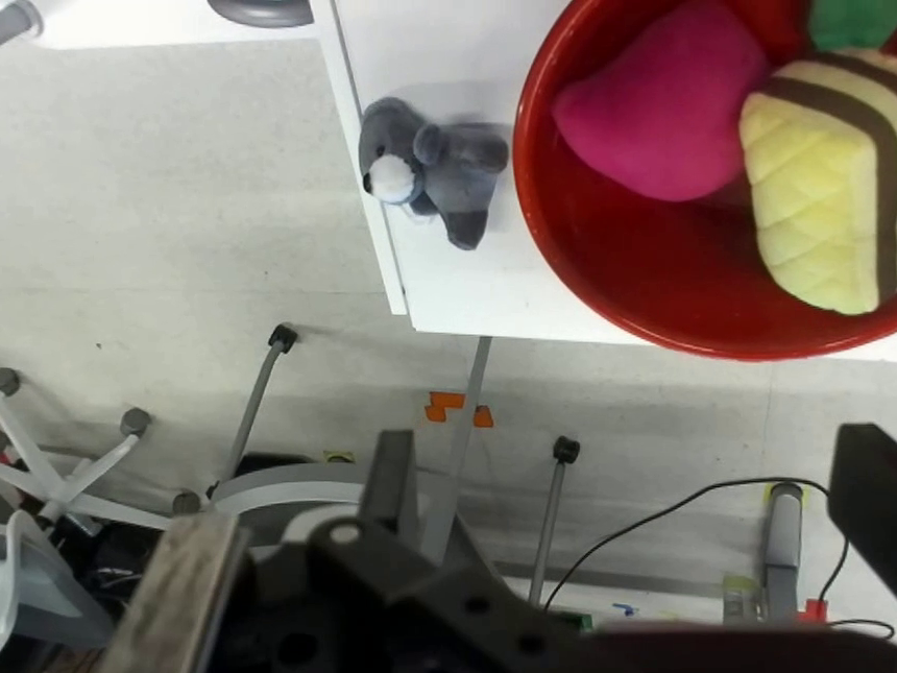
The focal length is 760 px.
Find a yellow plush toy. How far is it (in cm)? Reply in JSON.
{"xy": [840, 118], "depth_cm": 21.5}
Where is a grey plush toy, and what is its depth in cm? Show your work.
Pixel: (432, 165)
Endpoints: (358, 150), (492, 194)
Size in pixels = sqrt((492 - 358)^2 + (194 - 150)^2) = 141 px
Actual size ≈ 5.6 cm
Distance = focal length * actual size / size in pixels = 760 * 5.6 / 141 = 30.2 cm
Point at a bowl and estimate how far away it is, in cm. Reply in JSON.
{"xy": [654, 259], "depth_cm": 29.2}
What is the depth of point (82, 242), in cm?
159.4
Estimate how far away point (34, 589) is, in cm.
192.8
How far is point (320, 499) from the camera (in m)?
1.436
